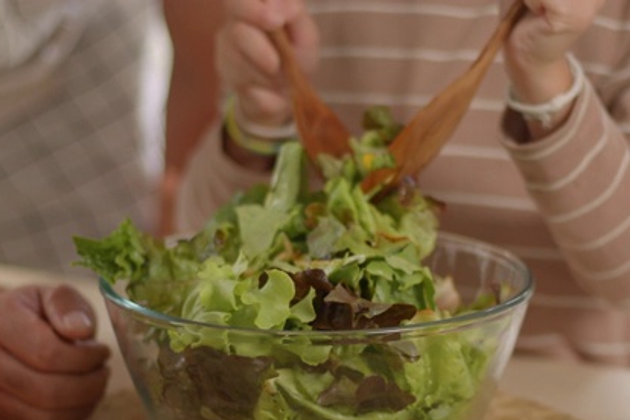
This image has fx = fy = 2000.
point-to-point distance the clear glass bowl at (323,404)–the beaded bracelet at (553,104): 33 centimetres
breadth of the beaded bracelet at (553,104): 5 centimetres
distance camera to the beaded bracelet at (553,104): 141 centimetres
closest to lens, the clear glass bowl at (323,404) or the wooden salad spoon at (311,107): the clear glass bowl
